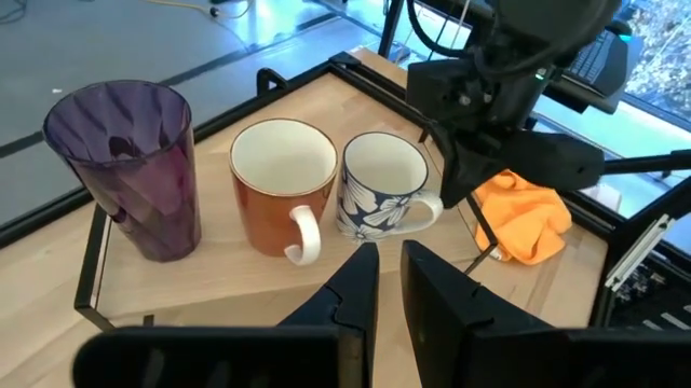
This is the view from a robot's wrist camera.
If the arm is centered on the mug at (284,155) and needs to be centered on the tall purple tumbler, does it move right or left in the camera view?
left
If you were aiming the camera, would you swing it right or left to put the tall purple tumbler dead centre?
left
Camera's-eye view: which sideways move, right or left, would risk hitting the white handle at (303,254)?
left
